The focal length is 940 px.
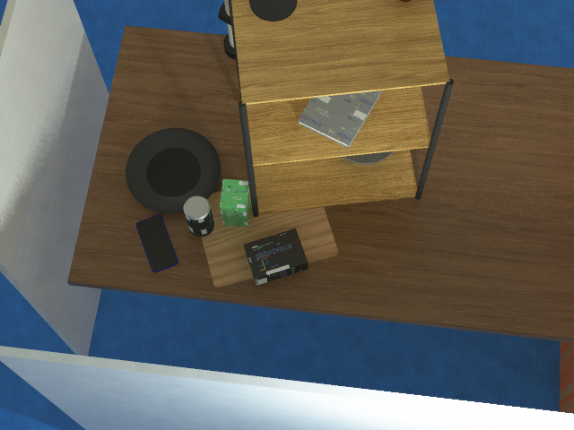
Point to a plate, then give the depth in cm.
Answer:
(172, 169), 247.8 cm

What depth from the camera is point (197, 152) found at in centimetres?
249.2

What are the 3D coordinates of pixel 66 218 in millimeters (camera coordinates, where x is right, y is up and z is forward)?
(-647, -9, 2756)

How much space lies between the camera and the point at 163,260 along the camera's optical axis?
7.797 ft

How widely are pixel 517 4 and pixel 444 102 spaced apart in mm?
1890

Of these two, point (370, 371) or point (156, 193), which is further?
point (370, 371)

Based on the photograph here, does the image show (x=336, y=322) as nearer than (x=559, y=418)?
No

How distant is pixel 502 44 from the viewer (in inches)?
141.85

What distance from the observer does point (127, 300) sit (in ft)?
10.603

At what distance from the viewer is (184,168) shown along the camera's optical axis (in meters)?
2.478

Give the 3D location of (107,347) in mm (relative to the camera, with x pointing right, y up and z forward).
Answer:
(-607, -447, 3169)

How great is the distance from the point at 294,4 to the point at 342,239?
67.0cm

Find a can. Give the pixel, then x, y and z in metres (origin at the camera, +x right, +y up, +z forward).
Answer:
[199, 216], at (-0.214, -0.003, 2.297)

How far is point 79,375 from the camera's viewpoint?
6.638 ft

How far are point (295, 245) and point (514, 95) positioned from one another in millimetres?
750

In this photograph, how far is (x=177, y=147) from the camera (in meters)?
2.503

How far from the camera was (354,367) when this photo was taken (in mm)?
3127

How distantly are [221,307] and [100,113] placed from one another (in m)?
0.775

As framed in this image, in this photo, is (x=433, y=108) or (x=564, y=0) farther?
(x=564, y=0)
